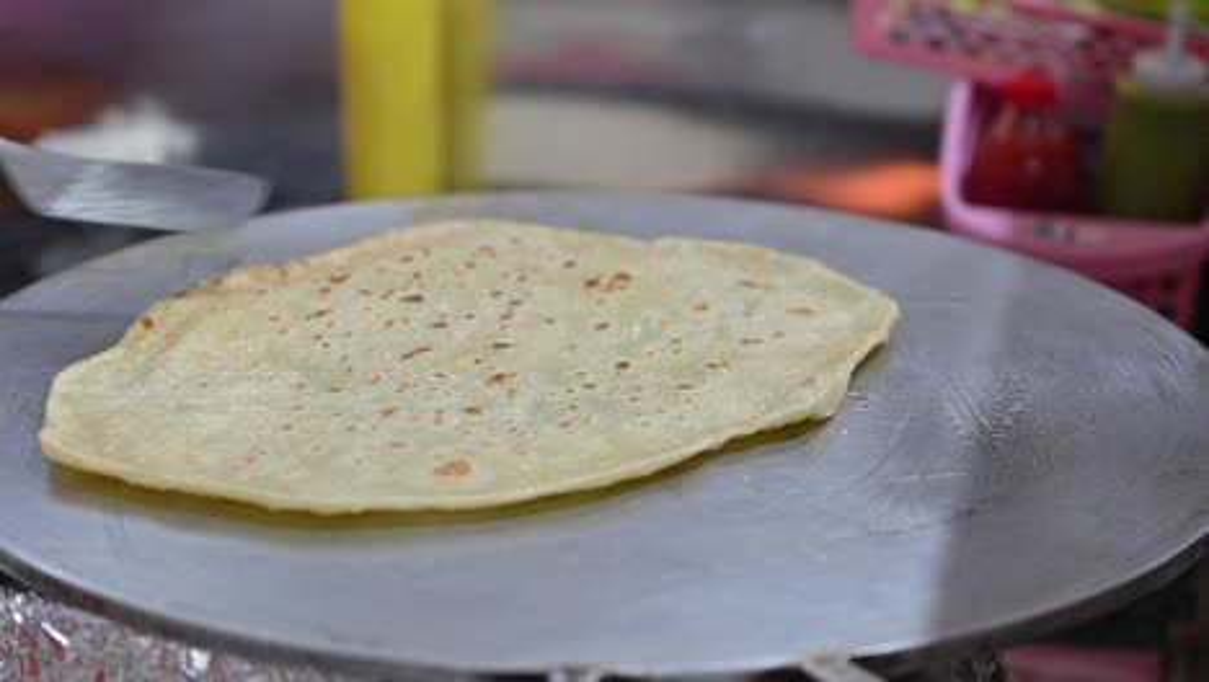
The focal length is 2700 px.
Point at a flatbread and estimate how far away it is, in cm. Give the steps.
Location: (461, 368)
Edge pixels: (50, 414), (895, 313)
Size in the image = √((895 − 50)² + (414 − 313)²) = 851 px
Real size ≈ 27.0 cm
Depth = focal length × real size / size in the image = 2700 × 27.0 / 851 = 85.7 cm
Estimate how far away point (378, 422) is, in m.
0.82
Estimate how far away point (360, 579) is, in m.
0.74
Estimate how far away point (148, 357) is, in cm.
86.3
